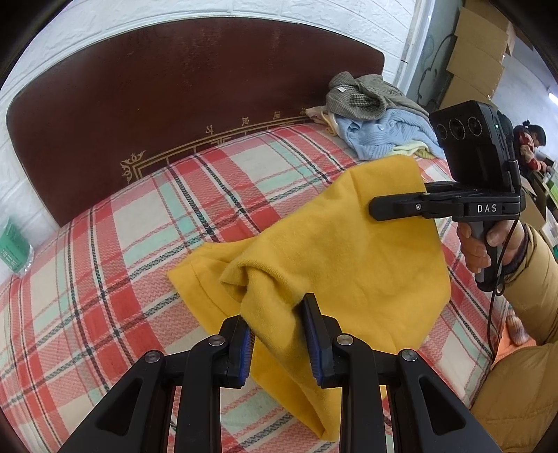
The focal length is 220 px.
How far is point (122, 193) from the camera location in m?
0.261

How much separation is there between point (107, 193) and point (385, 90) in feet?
2.094

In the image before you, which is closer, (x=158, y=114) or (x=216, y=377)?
(x=216, y=377)

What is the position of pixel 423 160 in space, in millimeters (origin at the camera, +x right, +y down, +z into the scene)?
(377, -226, 441)

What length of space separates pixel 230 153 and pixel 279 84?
17.4 cm

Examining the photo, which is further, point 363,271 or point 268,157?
point 268,157

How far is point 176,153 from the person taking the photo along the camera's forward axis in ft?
1.019

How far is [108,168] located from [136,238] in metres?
0.143

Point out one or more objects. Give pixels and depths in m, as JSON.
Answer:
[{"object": "yellow cloth", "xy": [349, 265], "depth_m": 0.147}, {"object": "dark headboard", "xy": [195, 105], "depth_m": 0.267}, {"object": "plaid bed", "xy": [105, 279], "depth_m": 0.186}]

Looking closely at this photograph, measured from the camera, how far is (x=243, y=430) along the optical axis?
135 millimetres

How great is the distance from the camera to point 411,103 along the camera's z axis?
15.73 inches

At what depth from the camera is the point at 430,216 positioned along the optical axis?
135mm

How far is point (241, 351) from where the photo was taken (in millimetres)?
77

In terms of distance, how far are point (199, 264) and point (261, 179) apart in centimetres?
16.4

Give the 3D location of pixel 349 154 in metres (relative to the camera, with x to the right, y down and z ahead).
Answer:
(0.133, -0.176, 0.369)

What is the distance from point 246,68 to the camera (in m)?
0.262

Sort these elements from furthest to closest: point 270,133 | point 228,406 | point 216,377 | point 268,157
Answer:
point 270,133, point 268,157, point 228,406, point 216,377

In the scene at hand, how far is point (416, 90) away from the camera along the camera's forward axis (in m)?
0.651
